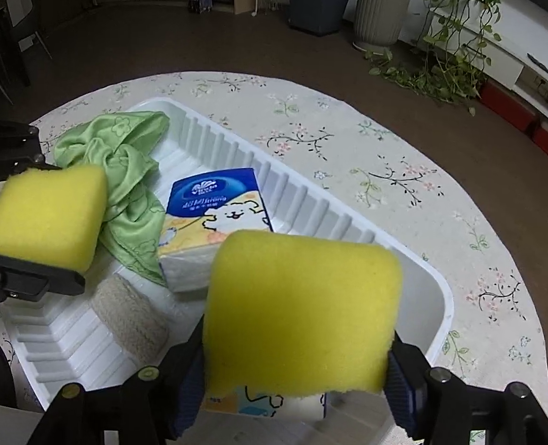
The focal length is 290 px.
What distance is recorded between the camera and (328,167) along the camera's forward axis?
0.21 m

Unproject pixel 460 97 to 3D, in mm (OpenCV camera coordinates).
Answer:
(916, -657, 1137)

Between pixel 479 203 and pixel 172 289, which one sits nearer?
pixel 172 289

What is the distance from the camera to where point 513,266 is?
0.17 meters

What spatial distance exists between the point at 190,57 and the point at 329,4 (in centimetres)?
84.6

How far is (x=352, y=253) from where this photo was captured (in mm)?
93

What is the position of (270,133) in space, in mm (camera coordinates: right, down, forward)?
(-4, -75, 235)

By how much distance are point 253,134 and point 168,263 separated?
15.0 centimetres

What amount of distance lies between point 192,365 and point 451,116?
4.593ft

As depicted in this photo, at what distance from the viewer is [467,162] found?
0.91m

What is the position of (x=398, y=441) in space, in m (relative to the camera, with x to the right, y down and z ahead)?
(0.065, 0.115, 0.109)

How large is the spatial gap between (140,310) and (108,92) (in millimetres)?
288

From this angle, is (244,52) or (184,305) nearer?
(184,305)

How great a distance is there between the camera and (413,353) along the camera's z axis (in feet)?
0.27

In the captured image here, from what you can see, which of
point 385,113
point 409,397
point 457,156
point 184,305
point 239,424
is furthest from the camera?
point 385,113

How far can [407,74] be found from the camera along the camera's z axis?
120.7 cm

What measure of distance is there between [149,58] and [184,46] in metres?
0.22

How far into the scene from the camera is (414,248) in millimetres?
175

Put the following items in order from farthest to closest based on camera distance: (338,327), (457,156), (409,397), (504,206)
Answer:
(457,156), (504,206), (338,327), (409,397)

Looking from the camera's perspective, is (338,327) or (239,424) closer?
(338,327)

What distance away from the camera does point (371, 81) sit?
3.862 feet

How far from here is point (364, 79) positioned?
3.890ft

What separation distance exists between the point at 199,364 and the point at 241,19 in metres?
2.20
